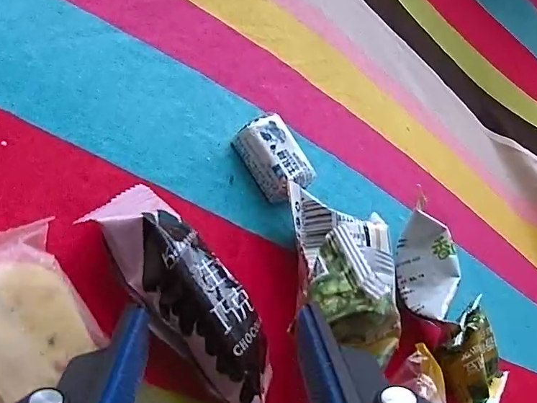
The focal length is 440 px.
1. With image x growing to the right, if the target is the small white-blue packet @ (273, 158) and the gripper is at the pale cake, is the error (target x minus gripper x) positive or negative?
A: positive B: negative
A
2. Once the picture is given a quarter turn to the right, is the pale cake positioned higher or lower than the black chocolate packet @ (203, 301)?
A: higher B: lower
A
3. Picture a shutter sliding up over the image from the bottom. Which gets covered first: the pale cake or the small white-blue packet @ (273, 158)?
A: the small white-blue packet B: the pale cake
B
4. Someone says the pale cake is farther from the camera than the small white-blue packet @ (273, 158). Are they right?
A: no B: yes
A
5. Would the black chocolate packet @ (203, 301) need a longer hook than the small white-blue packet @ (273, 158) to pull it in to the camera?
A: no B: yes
A
